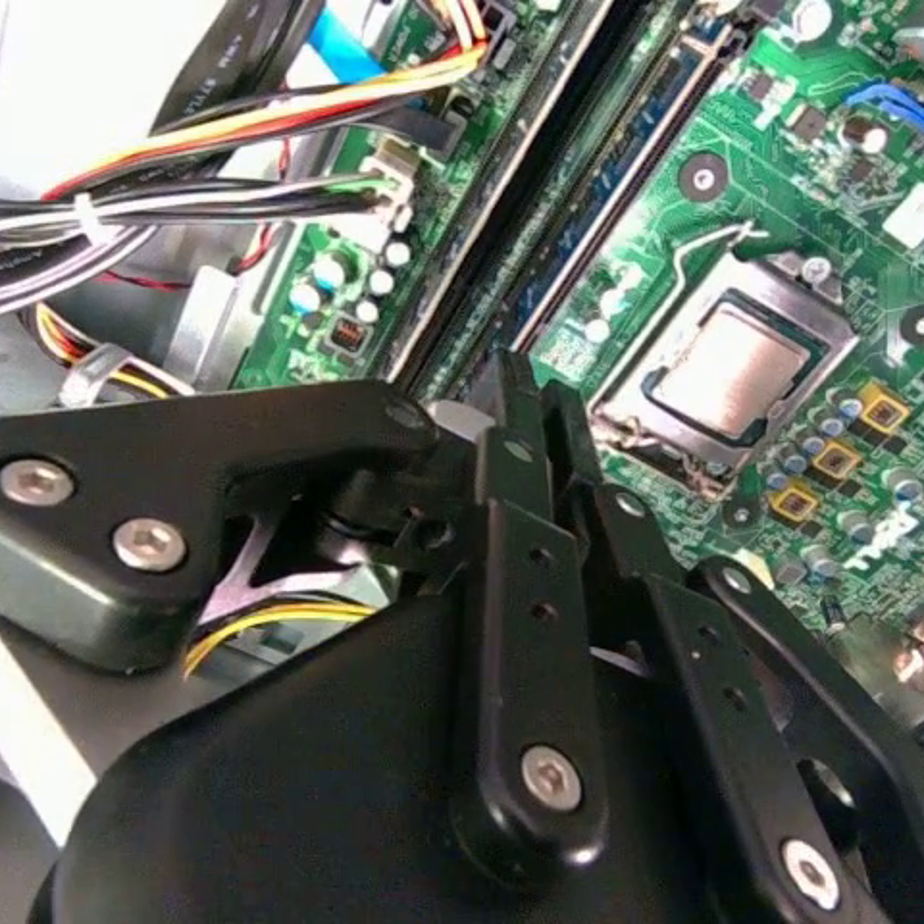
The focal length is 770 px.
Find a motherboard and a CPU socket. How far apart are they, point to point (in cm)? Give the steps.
Motherboard: at (794, 255), depth: about 19.2 cm
CPU socket: at (738, 351), depth: about 20.4 cm
Difference across the image: about 2.5 cm
Depth difference = 20.4 - 19.2 = 1.2 cm
Total distance = sqrt(difference across the image^2 + depth difference^2) = sqrt(2.5^2 + 1.2^2) = 2.8 cm
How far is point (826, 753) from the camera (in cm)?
10.1
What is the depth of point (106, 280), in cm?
22.1
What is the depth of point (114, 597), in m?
0.067
